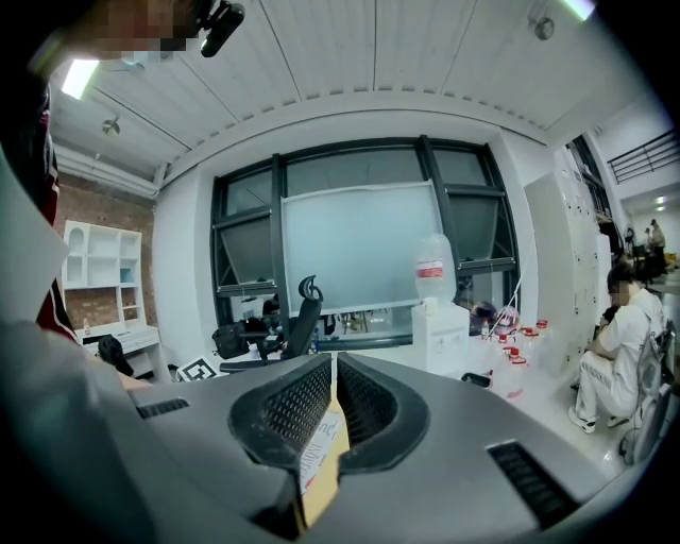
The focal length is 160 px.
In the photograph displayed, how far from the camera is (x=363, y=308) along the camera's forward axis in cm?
149.0

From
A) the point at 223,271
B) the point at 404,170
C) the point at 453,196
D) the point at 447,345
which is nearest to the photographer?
the point at 447,345

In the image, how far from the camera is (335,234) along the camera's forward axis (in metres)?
1.514

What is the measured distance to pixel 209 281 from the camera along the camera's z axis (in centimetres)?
155.7

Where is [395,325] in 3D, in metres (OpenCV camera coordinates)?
(0.614, 0.549, 1.595)

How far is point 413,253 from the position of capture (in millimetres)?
1434

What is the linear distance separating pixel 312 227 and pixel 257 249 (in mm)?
685

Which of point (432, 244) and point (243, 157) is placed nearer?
point (432, 244)

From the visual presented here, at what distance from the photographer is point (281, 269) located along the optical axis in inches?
59.12

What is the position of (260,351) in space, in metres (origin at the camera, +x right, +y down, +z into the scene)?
(-0.642, 0.654, 1.207)

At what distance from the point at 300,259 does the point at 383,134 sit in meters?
1.587

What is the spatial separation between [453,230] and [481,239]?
20.31 inches

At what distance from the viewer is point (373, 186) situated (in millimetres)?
1465

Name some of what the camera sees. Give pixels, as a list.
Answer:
- printed white label [318, 452]
- white water dispenser [438, 318]

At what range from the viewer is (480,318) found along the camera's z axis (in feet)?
4.583

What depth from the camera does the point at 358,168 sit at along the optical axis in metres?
1.558

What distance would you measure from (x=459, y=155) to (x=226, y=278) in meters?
3.217

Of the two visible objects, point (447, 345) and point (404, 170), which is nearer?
point (447, 345)
